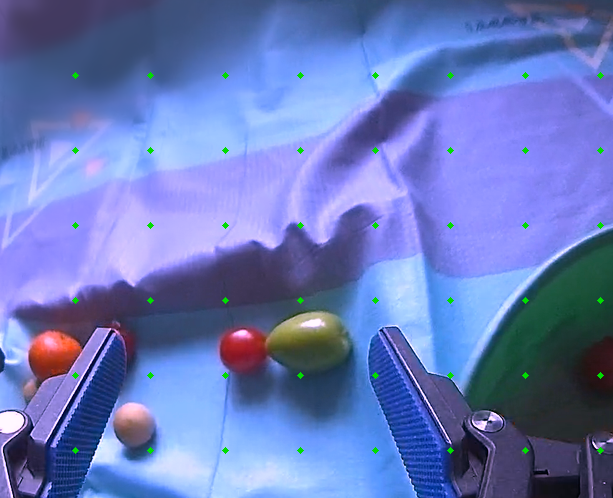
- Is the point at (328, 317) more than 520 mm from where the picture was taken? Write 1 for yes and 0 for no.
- 0
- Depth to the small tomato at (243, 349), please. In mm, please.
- 240 mm or so.
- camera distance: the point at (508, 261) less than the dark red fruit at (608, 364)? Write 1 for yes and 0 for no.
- 0
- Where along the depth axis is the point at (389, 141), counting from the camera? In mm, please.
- Its depth is about 312 mm.
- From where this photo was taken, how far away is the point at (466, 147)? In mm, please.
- 298 mm from the camera.
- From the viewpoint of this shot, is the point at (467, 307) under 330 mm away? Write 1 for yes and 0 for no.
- 1
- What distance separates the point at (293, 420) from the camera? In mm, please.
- Close to 227 mm.
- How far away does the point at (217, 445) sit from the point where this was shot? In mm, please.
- 227 mm from the camera.
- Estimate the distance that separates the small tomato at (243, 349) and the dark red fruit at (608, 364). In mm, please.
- Estimated: 194 mm.
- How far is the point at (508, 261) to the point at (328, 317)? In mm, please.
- Straight line: 112 mm.
